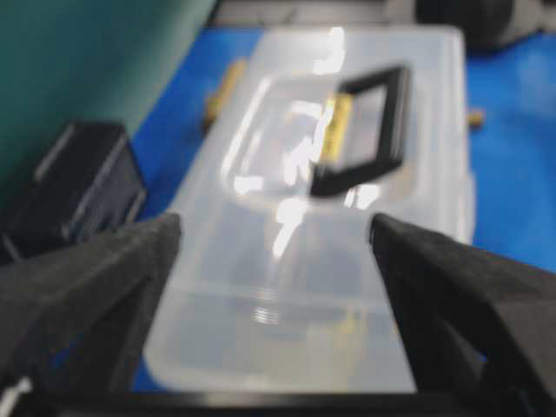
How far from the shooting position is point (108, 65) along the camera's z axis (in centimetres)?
57.8

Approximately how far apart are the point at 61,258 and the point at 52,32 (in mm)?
433

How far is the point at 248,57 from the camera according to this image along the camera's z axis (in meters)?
0.740

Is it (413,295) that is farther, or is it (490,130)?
(490,130)

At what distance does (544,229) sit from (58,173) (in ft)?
1.303

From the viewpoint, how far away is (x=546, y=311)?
0.090 meters

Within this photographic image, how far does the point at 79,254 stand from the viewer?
12.0cm

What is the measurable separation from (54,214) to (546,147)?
455mm

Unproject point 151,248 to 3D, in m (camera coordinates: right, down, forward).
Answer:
(-0.030, 0.011, 0.141)

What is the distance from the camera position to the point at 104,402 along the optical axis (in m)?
0.092

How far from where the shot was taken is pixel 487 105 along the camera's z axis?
0.603 meters

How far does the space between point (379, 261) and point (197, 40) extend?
0.699m

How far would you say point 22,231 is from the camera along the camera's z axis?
0.393 metres

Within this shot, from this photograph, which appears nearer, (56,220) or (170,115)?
(56,220)

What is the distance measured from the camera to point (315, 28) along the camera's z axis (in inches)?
30.94

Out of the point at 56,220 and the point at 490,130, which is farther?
the point at 490,130

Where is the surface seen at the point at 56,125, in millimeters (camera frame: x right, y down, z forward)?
(-192, -72, 502)
